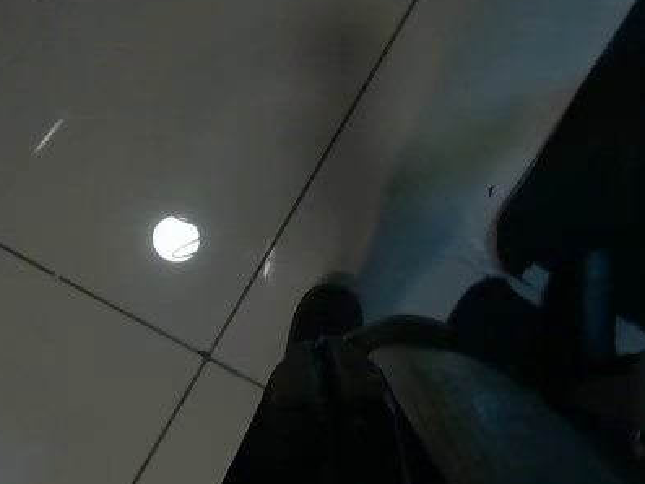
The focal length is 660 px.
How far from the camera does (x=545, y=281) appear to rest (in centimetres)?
68.7

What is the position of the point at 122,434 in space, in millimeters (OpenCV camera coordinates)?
(-189, 182, 606)

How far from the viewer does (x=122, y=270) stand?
2.013 feet

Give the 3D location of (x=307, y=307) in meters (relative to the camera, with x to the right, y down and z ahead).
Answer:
(-0.014, 0.063, 0.633)

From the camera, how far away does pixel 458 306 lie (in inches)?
27.18

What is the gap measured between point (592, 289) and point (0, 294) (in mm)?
571

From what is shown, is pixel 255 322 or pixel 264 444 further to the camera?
pixel 255 322

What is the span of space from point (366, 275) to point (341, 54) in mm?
211

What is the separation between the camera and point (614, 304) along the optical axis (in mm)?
702

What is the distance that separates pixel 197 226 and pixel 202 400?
165 millimetres

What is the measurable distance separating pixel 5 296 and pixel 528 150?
0.523 m

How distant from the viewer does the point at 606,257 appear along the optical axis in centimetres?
69.4

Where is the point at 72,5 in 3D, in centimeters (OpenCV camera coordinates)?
(-22.3, -21.0, 59.3)

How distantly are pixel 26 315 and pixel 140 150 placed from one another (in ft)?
0.615

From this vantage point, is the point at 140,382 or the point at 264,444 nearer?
the point at 264,444

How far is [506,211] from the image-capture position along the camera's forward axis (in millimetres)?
682

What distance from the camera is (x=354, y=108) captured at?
648mm

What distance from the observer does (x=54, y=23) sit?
0.592 metres

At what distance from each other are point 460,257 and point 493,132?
0.127 meters

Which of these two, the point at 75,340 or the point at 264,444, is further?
the point at 75,340

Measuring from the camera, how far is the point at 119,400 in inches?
23.83
